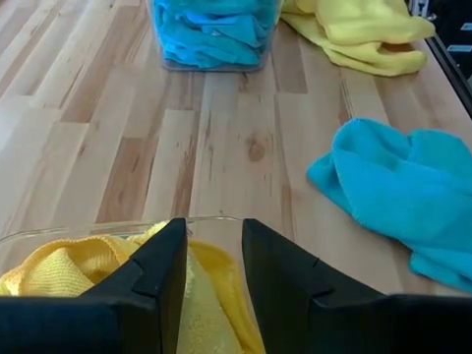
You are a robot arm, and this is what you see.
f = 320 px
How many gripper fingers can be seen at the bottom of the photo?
Two fingers

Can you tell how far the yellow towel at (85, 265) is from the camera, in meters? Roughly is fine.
0.18 m.

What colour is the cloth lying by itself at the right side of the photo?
It is turquoise blue.

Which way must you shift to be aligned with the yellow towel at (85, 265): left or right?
Left.

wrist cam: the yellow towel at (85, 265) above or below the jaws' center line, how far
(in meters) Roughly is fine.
Down: 0.05 m.

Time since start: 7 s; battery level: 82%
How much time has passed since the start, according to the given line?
7 s have passed since the start.

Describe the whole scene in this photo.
A black gripper reaches in from the bottom over a wooden surface. Blue and yellow cloths are spread around, with some blue ones in a clear container at the top and yellow ones in a clear container at the lower left. Another blue cloth lies on the right, and more yellow fabric is at the top right.

